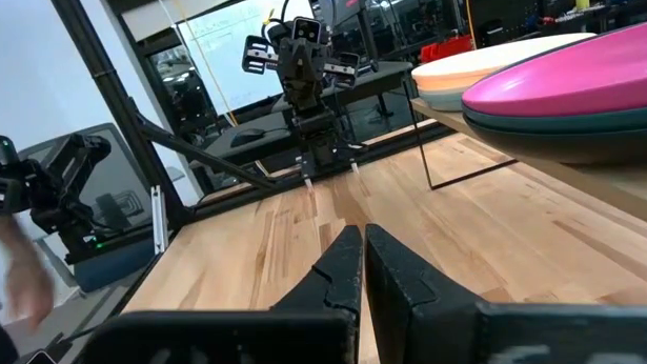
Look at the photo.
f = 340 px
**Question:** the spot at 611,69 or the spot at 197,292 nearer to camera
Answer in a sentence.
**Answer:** Of the two, the spot at 611,69 and the spot at 197,292, the one nearest the camera is the spot at 611,69.

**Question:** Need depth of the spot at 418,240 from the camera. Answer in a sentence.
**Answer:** The distance from the camera to the spot at 418,240 is 433mm.

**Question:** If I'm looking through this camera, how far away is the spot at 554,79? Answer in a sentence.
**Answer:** The camera sees the spot at 554,79 at a depth of 275mm.

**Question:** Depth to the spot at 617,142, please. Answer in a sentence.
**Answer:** From where the picture was taken, the spot at 617,142 is about 157mm away.

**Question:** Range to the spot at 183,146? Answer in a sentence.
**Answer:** Relative to the camera, the spot at 183,146 sits at a depth of 744mm.

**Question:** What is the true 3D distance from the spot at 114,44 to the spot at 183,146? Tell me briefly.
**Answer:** Straight-line distance, the spot at 114,44 to the spot at 183,146: 3252mm.

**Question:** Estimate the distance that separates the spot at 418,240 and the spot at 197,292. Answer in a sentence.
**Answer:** The 3D distance between the spot at 418,240 and the spot at 197,292 comes to 321mm.

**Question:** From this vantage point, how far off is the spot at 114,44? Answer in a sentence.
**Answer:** The camera sees the spot at 114,44 at a depth of 3238mm.

